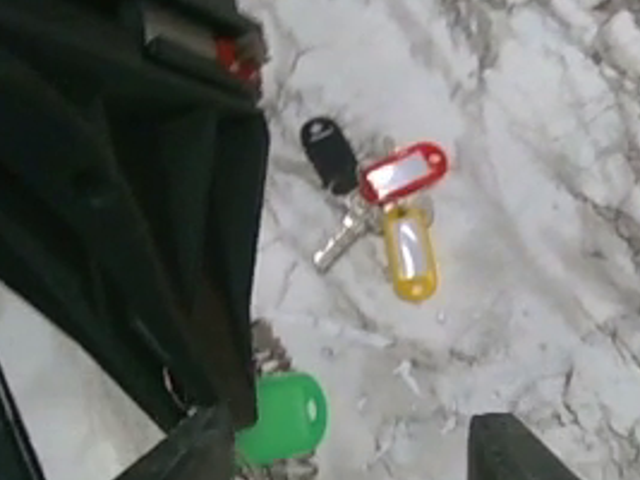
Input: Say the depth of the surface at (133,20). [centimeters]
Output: I'd estimate 20 centimeters.
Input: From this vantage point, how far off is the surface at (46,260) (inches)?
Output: 8 inches or so.
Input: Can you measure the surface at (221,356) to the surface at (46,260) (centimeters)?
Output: Roughly 5 centimeters.
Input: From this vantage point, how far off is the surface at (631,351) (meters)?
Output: 0.44 meters, roughly.
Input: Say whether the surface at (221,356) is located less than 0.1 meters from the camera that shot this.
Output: No
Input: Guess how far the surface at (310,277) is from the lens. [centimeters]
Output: It's about 47 centimeters away.
